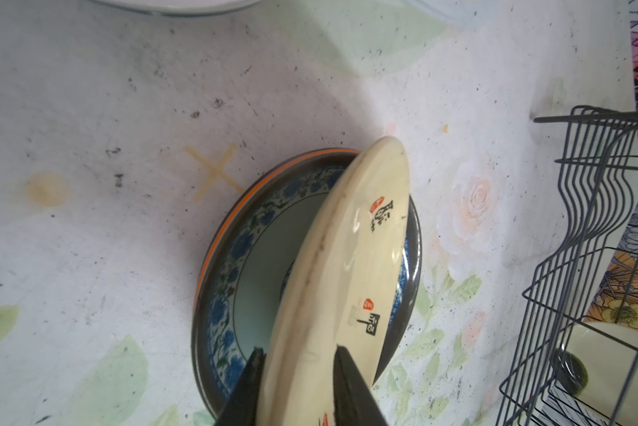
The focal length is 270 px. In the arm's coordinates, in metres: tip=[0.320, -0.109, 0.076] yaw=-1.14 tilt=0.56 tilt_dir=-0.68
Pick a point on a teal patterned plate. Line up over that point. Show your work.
Teal patterned plate: at (227, 280)
Going straight down, the gripper lands at: (253, 302)
Offset right in the image ≈ -0.013 m
Offset up in the image ≈ 0.017 m
Image right, in the arm's axes = (cos(yaw), sin(yaw)) = (cos(-1.14), sin(-1.14)) = (0.418, -0.909)
Image up, in the arm's axes = (-sin(yaw), cos(yaw)) = (0.909, 0.418)
Move = offset right · image right + offset up · image up = -0.013 · (0.418, -0.909) + 0.017 · (0.909, 0.418) = (0.010, 0.019) m
Goal = tip + move = (0.320, -0.109) + (0.010, 0.019) = (0.330, -0.090) m
Distance to move = √(0.010² + 0.019²) = 0.021 m
Lined up to begin with (within 0.02 m)? 0.021 ≥ 0.02, so no
